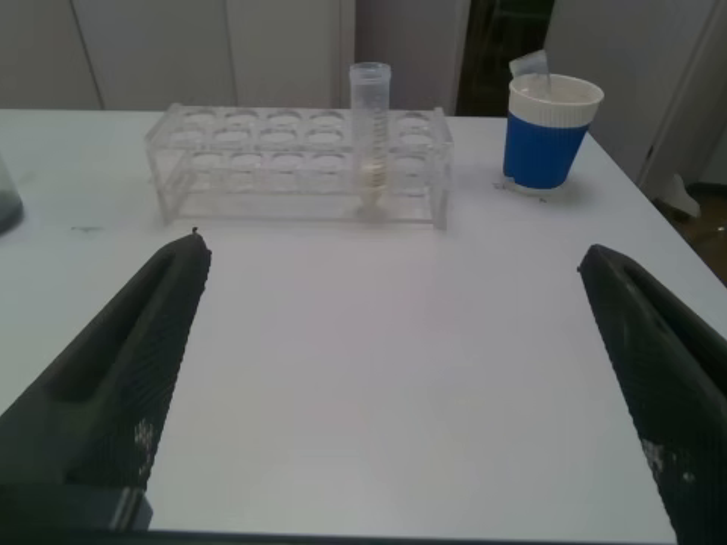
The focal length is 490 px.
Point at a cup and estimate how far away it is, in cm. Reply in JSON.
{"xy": [555, 103], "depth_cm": 39.5}
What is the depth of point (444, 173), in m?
0.389
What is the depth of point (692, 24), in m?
1.288
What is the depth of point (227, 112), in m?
0.428
